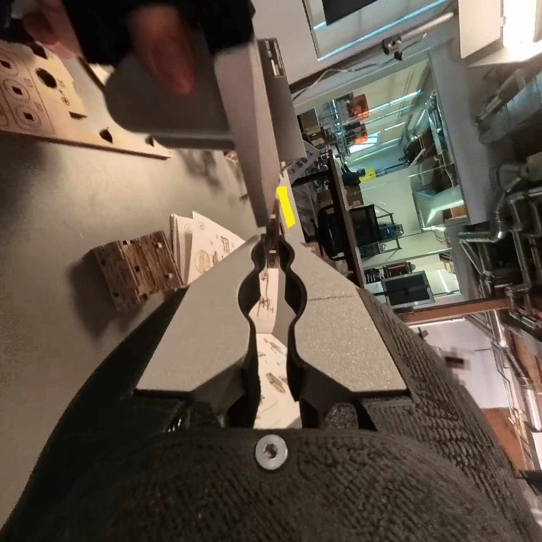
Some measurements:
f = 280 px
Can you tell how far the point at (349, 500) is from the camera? 4.6 cm
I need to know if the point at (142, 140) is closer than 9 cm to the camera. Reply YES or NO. NO
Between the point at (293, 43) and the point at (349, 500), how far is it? 517.2 cm
